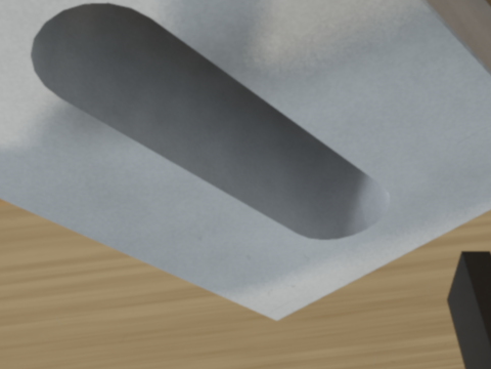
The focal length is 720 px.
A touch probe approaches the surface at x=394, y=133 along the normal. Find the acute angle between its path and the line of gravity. 0 degrees
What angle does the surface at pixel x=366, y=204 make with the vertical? 0 degrees
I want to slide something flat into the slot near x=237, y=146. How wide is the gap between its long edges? 24 mm
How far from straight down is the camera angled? 52 degrees
